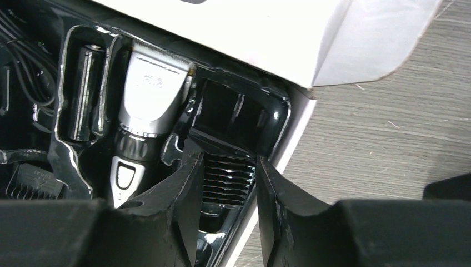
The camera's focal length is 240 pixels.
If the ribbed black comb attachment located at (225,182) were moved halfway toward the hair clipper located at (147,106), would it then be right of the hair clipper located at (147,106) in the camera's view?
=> yes
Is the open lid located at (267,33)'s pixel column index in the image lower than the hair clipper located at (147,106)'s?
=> no
